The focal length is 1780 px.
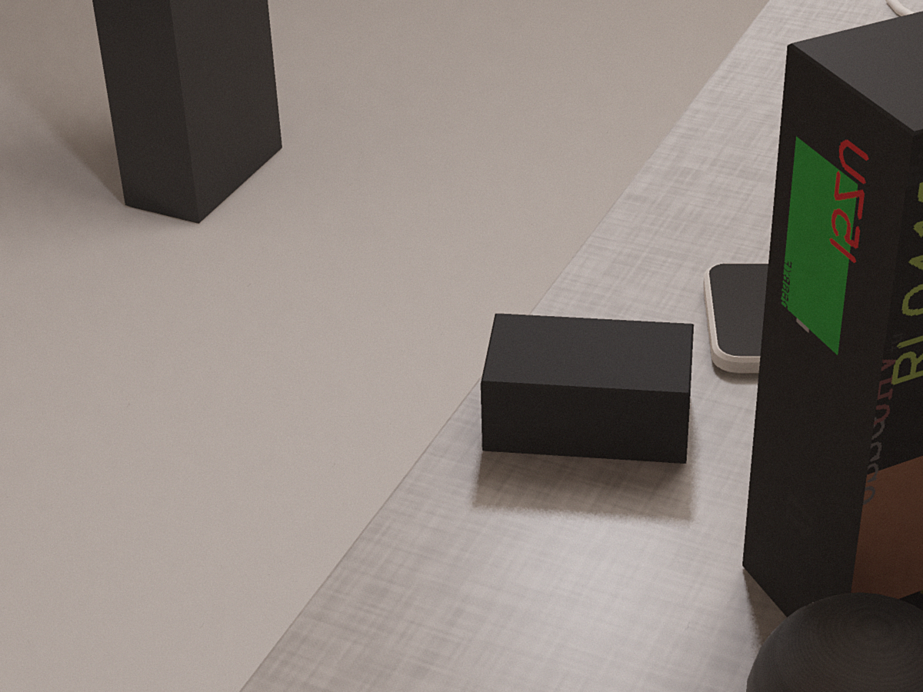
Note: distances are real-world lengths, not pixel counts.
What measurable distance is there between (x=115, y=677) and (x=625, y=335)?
104.4 cm

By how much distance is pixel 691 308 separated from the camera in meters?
0.736

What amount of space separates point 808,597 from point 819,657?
0.082 m

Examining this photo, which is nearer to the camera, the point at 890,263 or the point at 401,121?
the point at 890,263

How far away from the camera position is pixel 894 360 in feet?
1.624

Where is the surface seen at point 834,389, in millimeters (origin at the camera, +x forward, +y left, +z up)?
(521, -109, -13)

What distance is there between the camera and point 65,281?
6.955ft

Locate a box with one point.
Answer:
(588,387)

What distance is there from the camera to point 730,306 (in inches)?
28.42

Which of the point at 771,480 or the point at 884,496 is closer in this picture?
the point at 884,496

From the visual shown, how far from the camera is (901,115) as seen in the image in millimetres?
459

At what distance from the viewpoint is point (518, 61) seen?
2.550 metres

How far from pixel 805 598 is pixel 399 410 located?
1.338 m

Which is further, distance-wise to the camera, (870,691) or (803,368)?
(803,368)

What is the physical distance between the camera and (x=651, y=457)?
654 mm

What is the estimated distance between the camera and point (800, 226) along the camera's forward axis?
514 mm

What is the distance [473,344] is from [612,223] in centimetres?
120.4

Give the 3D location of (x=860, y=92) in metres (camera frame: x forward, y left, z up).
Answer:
(0.470, -0.105, 0.067)
